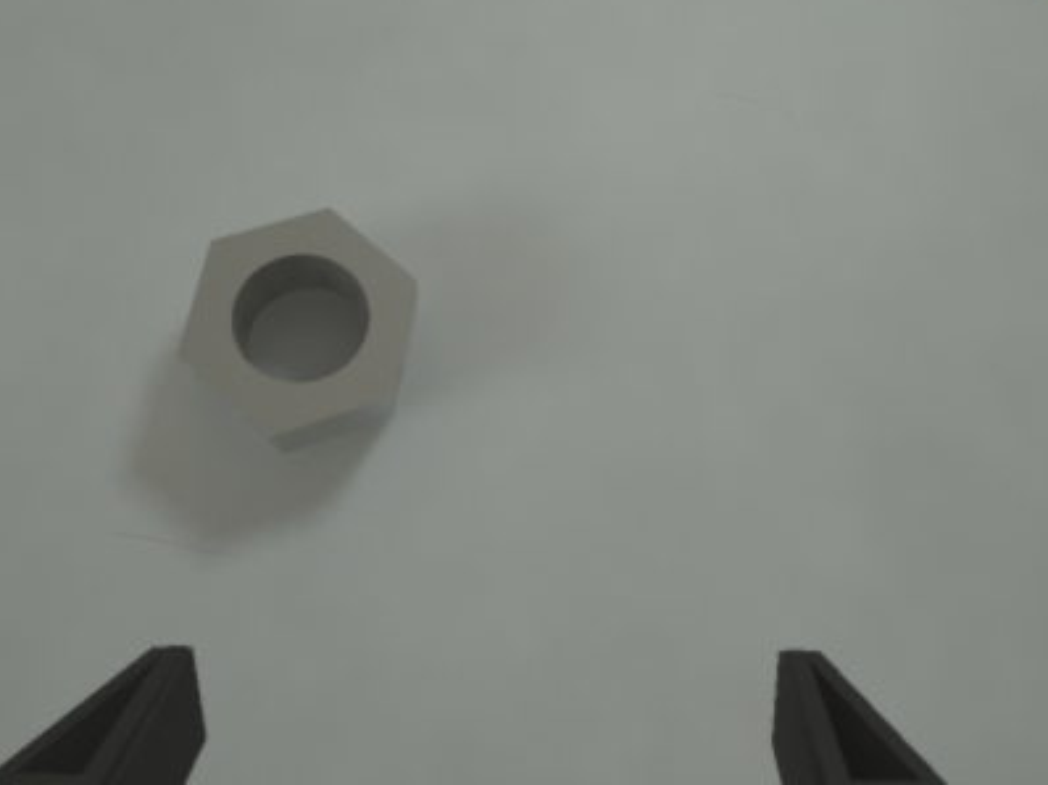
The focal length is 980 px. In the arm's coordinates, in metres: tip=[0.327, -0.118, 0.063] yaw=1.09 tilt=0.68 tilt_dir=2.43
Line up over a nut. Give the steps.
Nut: at (277, 272)
Spot straight below the gripper: (445, 657)
Gap right in the picture ≈ -0.035 m
Gap up in the picture ≈ 0.070 m
Picture right, in the arm's axes = (cos(yaw), sin(yaw)) = (cos(1.09), sin(1.09)) = (0.462, 0.887)
Picture up, in the arm's axes = (-sin(yaw), cos(yaw)) = (-0.887, 0.462)
Move = gap right * picture right + gap up * picture up = -0.035 * (0.462, 0.887) + 0.070 * (-0.887, 0.462) = (-0.078, 0.001) m
Goal = tip + move = (0.327, -0.118) + (-0.078, 0.001) = (0.249, -0.117) m
Length of the move = sqrt((-0.078)^2 + 0.001^2) = 0.078 m
Lined up before the move (within 0.02 m)? 0.078 >= 0.02, so no
